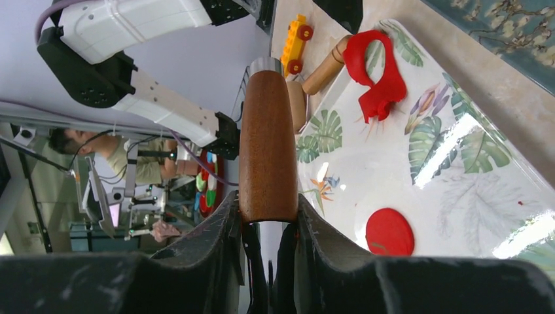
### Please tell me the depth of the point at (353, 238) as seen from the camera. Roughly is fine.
~37 cm.

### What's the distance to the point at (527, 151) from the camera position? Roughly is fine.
~21 cm.

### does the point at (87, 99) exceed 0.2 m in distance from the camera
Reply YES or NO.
YES.

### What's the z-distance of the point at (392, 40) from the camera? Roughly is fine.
~34 cm.

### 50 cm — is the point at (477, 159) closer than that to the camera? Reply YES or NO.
YES.

